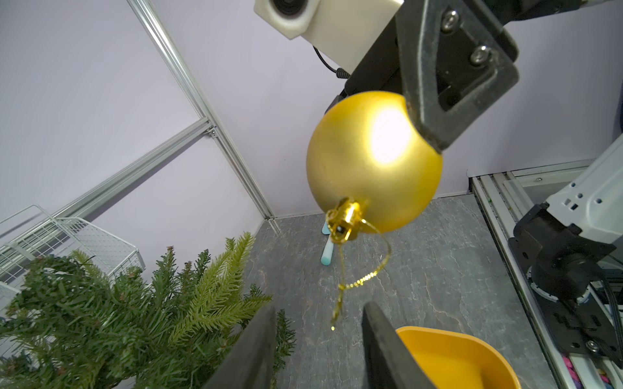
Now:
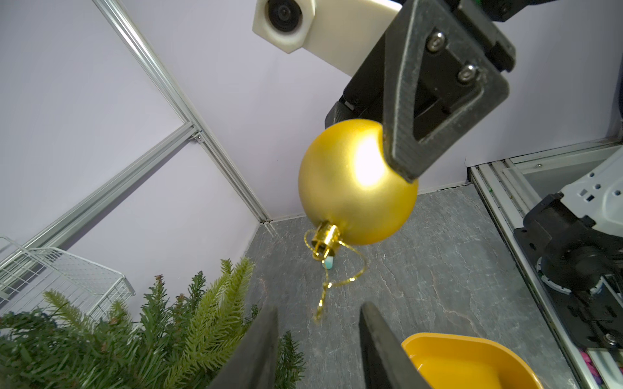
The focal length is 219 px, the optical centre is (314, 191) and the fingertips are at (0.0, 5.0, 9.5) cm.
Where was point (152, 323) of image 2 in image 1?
[162, 286]
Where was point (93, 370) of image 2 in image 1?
[112, 314]
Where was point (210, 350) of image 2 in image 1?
[211, 313]
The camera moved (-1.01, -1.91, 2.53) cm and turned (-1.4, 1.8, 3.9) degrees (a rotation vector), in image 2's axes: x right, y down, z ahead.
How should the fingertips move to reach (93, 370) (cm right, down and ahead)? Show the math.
Same point in image 1: (112, 314)
Lens distortion: small
Corrected for the turn = (112, 314) rotated by (1.4, -1.8, -3.9) degrees = (111, 324)
Shift in y = 324 − 370 = -46 px
Pixels from centre = 324 − 191 = 133 px
Depth = (focal length × move down − pixels from centre × move ahead) / shift = (219 × (-1.91) − 133 × 2.53) / (-46) = (-418.29 − 336.49) / (-46) = -754.78 / (-46) = 16.4 cm
Right of the camera ≈ -16.6 cm
Down from the camera ≈ 12.6 cm
Offset = (right, down, depth) − fingertips = (-16.6, 12.6, 16.4) − (0.0, 5.0, 9.5) = (-16.6, 7.6, 6.9) cm
Would closing now pinch that exact spot? no
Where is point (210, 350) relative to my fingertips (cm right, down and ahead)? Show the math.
Same point in image 1: (211, 313)
Lens distortion: small
Corrected for the turn = (211, 313) rotated by (1.4, -1.8, -3.9) degrees = (212, 315)
Shift in y = 315 − 350 = -35 px
Pixels from centre = 315 − 191 = 124 px
Depth = (focal length × move down − pixels from centre × move ahead) / shift = (219 × (-1.91) − 124 × 2.53) / (-35) = (-418.29 − 313.72) / (-35) = -732.01 / (-35) = 20.9 cm
Right of the camera ≈ -9.9 cm
Down from the camera ≈ 14.3 cm
Offset = (right, down, depth) − fingertips = (-9.9, 14.3, 20.9) − (0.0, 5.0, 9.5) = (-9.9, 9.3, 11.4) cm
Would closing now pinch that exact spot? no
